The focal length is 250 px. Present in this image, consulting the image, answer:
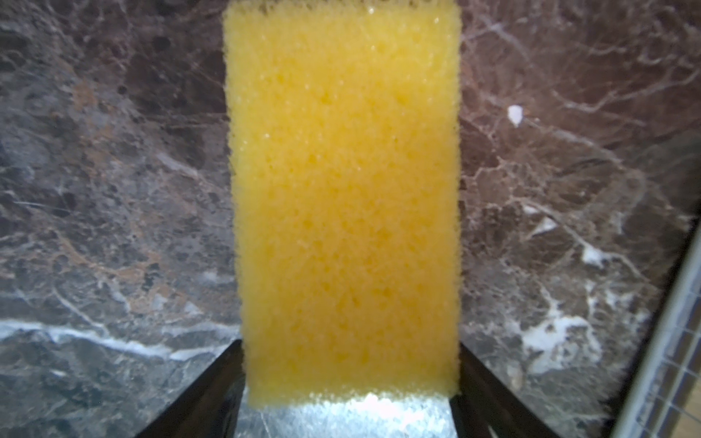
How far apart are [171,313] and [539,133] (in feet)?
0.51

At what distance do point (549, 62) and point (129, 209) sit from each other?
0.17 meters

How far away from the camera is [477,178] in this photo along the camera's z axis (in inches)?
3.69

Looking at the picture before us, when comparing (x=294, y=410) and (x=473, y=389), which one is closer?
(x=473, y=389)

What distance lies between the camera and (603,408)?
0.337 feet

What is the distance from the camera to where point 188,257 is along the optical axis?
0.310 feet

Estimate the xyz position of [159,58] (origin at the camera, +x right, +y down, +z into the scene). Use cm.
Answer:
(-6.7, -5.2, 8.8)

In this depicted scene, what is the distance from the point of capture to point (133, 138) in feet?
0.30

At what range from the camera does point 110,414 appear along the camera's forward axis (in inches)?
3.90

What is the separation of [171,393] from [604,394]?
0.584ft

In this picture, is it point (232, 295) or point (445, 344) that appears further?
point (232, 295)

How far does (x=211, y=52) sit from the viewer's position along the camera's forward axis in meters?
0.09

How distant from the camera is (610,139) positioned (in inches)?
3.68

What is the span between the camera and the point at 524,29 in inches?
3.53

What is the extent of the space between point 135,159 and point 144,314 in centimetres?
5.6

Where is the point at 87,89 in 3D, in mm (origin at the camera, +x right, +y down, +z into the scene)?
(-93, -42, 89)

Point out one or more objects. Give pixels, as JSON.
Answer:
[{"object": "loose yellow sponge", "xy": [341, 189]}]
